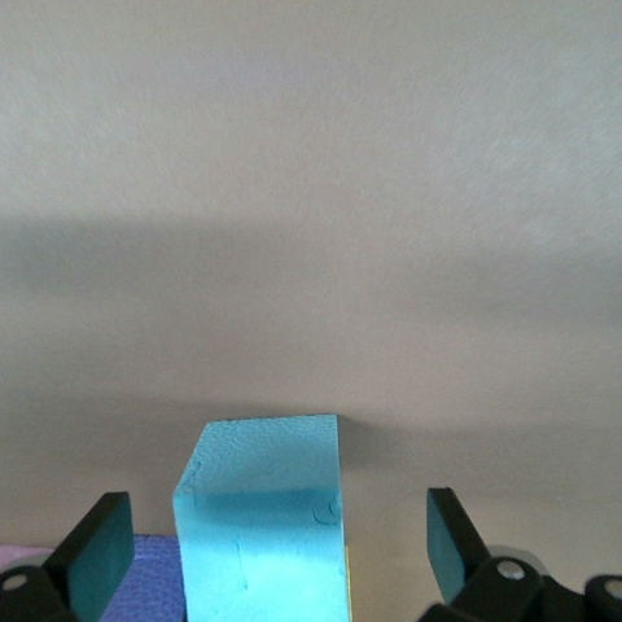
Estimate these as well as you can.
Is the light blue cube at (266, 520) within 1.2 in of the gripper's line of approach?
yes
